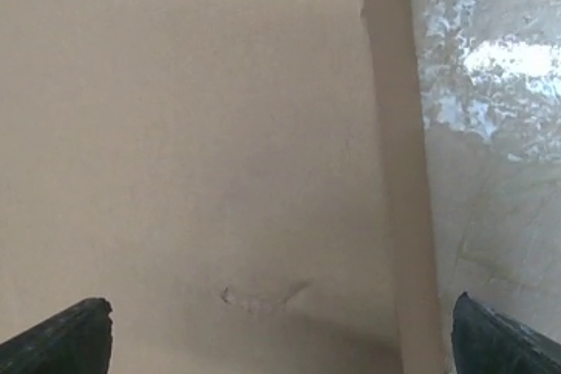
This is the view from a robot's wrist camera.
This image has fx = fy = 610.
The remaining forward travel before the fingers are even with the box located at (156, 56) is 7.5 centimetres.
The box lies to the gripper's left.
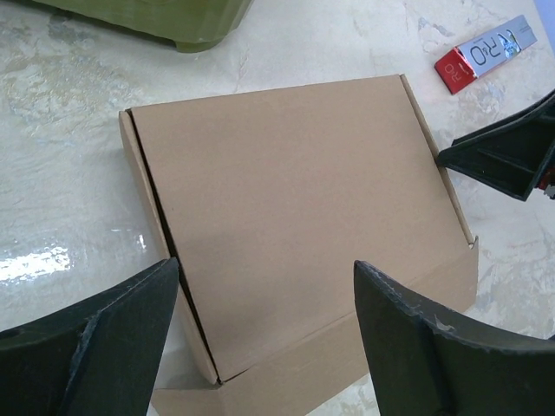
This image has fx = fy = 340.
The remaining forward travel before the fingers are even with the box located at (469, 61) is 33.8 centimetres.
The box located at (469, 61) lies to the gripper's right.
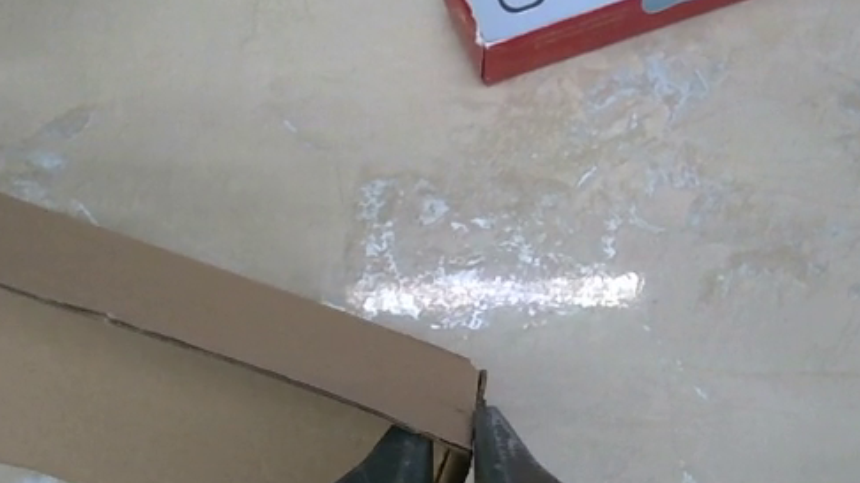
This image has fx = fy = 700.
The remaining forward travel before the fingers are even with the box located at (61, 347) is 2.7 centimetres.
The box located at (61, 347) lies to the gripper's left.
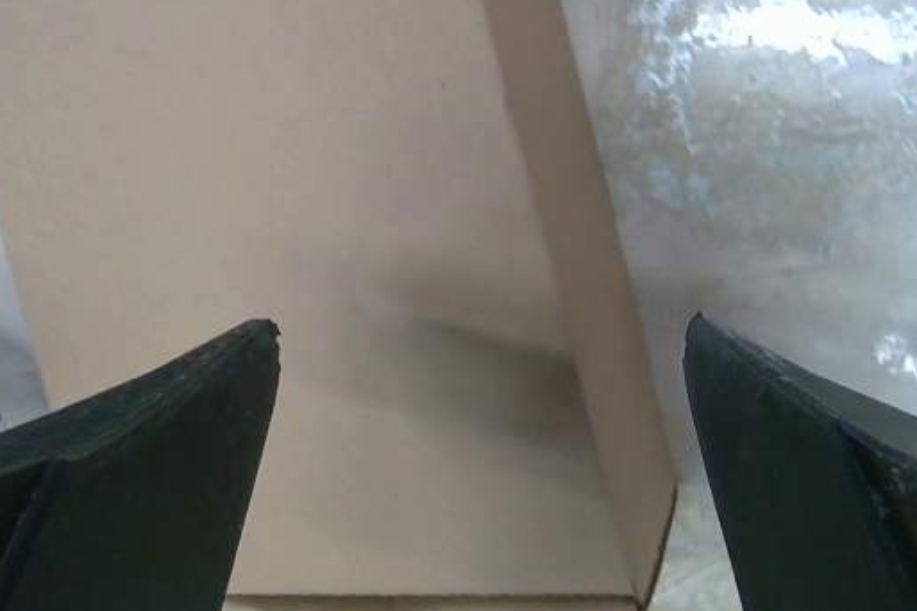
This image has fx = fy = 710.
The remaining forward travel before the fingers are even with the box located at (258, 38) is 7.0 centimetres.
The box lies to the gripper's left.
